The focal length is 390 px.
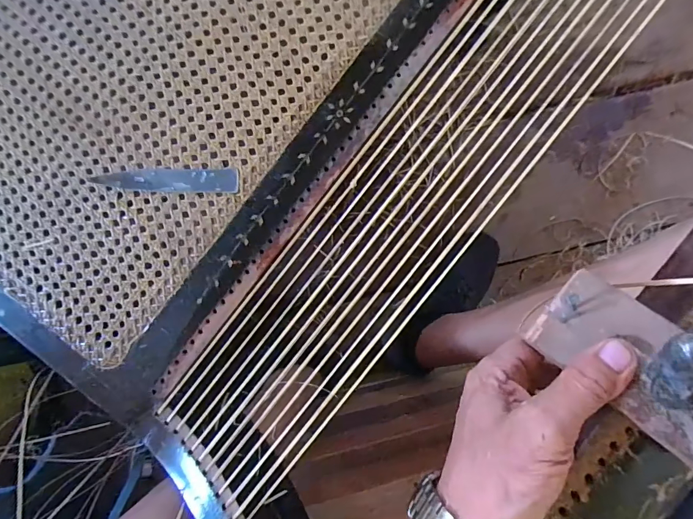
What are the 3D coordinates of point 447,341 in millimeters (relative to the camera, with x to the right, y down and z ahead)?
(151, 123, 583)

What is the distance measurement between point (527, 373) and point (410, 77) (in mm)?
284

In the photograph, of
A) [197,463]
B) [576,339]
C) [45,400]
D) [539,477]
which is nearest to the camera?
[539,477]

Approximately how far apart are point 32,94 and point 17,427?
42.8 cm

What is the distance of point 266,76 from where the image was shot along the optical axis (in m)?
0.378

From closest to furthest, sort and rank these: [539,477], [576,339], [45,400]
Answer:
1. [539,477]
2. [576,339]
3. [45,400]

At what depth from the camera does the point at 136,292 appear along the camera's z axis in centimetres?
38.4

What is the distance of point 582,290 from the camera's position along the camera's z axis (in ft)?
0.766

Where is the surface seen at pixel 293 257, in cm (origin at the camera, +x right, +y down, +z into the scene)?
(-5.2, -0.1, 38.0)

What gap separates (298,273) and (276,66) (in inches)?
7.94

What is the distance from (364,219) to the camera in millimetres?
370

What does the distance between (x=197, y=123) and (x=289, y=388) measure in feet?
0.883

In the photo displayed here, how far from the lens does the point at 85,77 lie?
38.1cm

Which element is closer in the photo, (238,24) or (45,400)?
(238,24)

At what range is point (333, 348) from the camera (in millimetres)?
346

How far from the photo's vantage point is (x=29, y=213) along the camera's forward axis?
383 millimetres

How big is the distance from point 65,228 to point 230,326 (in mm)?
190

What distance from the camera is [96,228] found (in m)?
0.384

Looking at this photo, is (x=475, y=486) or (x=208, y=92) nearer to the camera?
(x=475, y=486)

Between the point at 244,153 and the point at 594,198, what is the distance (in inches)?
25.39

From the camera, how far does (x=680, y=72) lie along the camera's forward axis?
0.712 meters

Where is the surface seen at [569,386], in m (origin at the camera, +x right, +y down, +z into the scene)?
(0.119, 0.068, 0.207)

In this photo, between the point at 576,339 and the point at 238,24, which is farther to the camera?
the point at 238,24
